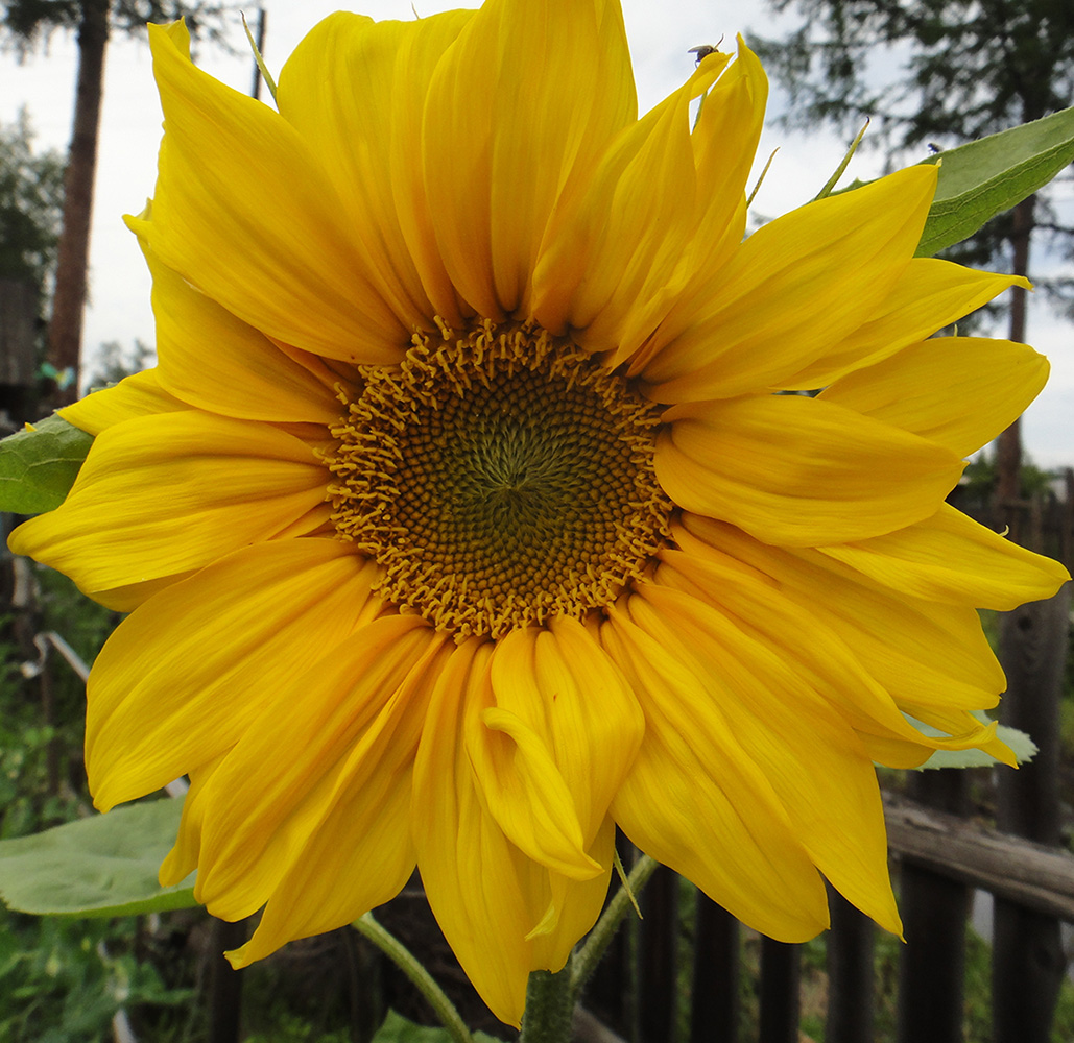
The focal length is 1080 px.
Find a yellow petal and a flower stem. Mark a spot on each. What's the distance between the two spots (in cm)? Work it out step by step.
Yellow petal: at (470, 848), depth ≈ 20.6 cm
Flower stem: at (607, 925), depth ≈ 25.6 cm
Difference in the image plane ≈ 4.5 cm
Depth difference = 25.6 - 20.6 = 5.0 cm
Distance = √(difference in the image plane² + depth difference²) = √(4.5² + 5.0²) = 6.7 cm
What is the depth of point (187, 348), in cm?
21.4
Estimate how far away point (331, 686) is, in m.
0.218
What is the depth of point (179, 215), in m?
0.205
